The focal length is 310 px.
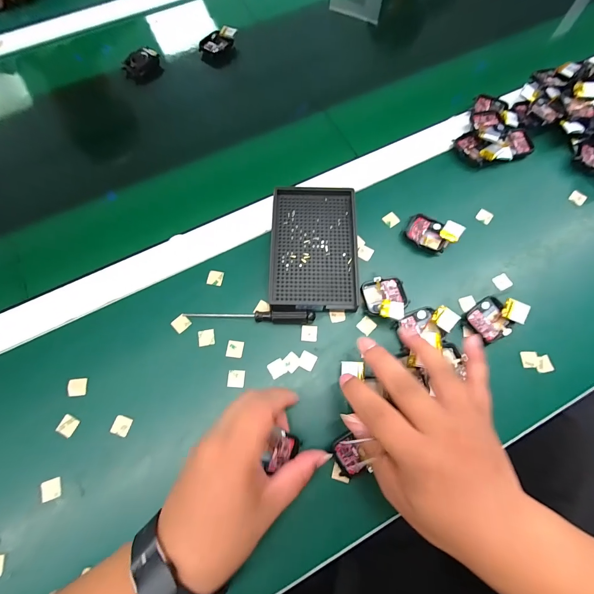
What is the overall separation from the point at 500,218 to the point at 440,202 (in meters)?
0.070

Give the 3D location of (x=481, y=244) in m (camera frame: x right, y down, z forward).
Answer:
(0.208, -0.060, 0.354)

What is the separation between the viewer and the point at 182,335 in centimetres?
31.9

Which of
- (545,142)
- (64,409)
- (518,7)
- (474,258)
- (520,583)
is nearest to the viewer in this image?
(520,583)

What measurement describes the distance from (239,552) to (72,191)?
168.1cm

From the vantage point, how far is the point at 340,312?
1.068 feet

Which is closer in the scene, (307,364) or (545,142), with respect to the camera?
(307,364)

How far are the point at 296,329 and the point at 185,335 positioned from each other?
0.370 feet

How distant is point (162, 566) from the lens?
0.194 m

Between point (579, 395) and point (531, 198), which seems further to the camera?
point (531, 198)

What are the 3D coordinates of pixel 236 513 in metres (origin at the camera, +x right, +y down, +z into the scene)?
(-0.039, 0.140, 0.203)

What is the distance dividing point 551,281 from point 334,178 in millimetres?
268

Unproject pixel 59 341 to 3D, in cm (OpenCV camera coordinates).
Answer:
(-23.4, 4.4, 31.0)

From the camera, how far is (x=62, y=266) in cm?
37.8

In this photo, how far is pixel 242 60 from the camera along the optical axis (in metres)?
0.507

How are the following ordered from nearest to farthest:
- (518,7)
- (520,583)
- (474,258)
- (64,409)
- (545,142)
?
(520,583) → (64,409) → (474,258) → (545,142) → (518,7)

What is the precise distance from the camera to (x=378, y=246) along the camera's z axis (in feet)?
1.153

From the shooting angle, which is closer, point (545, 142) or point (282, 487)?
point (282, 487)

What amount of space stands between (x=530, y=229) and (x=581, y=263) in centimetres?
6.5

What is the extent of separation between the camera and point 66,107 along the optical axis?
2.674ft

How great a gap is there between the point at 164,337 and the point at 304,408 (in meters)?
0.157

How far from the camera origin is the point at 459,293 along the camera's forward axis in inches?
13.13

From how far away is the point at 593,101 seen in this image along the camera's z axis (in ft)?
1.254
